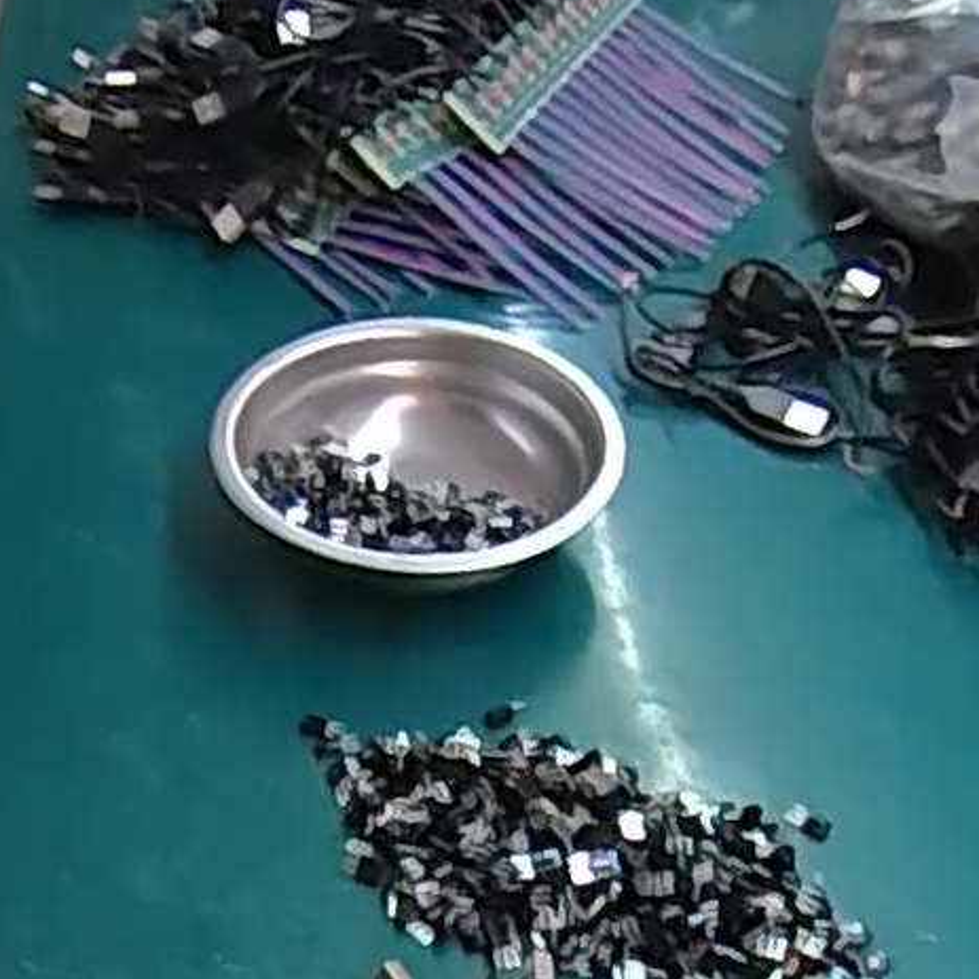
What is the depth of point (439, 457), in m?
0.450
